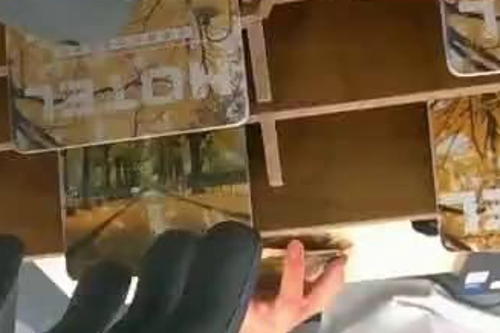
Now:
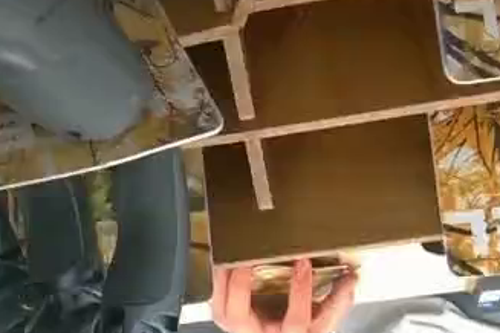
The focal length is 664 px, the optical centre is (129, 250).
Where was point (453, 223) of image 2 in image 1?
[447, 203]
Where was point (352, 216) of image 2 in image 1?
[355, 194]
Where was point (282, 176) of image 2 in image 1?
[291, 157]
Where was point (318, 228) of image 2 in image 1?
[323, 204]
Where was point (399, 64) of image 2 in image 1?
[405, 58]
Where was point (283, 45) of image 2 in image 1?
[299, 34]
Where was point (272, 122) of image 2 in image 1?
[287, 106]
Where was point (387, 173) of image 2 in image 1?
[388, 157]
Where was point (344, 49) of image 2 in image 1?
[355, 40]
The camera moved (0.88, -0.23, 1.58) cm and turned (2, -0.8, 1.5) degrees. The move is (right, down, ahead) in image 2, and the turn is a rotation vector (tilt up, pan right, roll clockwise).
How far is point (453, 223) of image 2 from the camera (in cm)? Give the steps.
Match in image 1: (447, 203)
Lens distortion: small
Without the rotation = (447, 203) rotated by (-2, 0.8, -1.5) degrees = (457, 218)
Parallax in y = 218 - 223 = -5 px, too small to triangulate
Depth by eye ≈ 16.4 cm
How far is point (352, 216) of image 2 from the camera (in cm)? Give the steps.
Match in image 1: (355, 194)
Lens distortion: small
Without the rotation = (355, 194) rotated by (-2, 0.8, -1.5) degrees = (364, 211)
Parallax in x = 364 - 352 = 12 px
Pixels from centre = 364 - 129 = 235 px
Depth = (focal length · move right - pixels from centre · move ahead) / parallax = (664 · 0.88 - 235 · 1.58) / 12 = (584.32 - 371.3) / 12 = 213.02 / 12 = 17.8 cm
